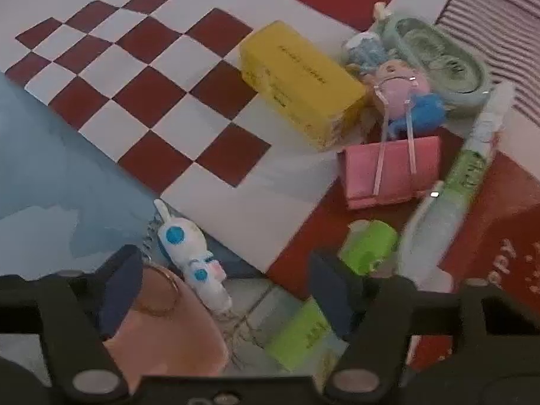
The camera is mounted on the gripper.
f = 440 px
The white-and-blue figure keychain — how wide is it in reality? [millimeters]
17 millimetres
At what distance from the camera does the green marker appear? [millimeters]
173 millimetres
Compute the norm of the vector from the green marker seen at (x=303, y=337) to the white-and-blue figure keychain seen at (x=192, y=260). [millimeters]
58 millimetres
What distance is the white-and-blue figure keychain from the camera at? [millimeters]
185 millimetres
